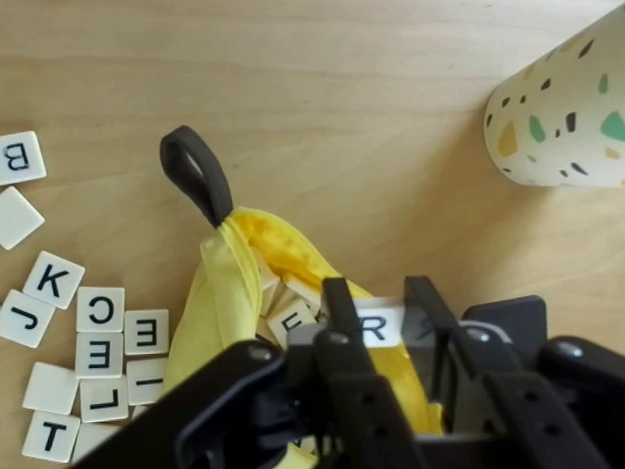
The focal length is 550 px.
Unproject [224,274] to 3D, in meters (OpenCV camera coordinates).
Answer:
(-0.033, 0.015, 0.201)

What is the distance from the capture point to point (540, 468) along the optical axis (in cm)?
7.9

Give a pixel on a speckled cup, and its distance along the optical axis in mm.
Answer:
(599, 110), 210 mm

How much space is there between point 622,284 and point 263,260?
0.214 meters

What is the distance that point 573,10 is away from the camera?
30.8 centimetres

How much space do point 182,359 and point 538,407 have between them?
149 mm

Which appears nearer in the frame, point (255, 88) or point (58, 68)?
point (58, 68)

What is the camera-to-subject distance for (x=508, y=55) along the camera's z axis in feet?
0.967

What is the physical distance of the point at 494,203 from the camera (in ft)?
0.957

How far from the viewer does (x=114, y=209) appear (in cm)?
23.2

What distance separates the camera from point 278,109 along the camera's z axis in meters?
0.256

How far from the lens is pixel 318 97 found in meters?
0.262

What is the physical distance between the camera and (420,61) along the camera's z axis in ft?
0.915

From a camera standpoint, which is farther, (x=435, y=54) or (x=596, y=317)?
(x=596, y=317)

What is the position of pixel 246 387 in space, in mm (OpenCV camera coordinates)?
(-13, 30, 107)

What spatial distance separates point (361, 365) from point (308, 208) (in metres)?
0.151

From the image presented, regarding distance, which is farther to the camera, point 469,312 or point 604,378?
point 469,312

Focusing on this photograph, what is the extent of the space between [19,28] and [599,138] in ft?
0.766

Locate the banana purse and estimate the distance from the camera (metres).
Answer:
(214, 296), 0.203 metres
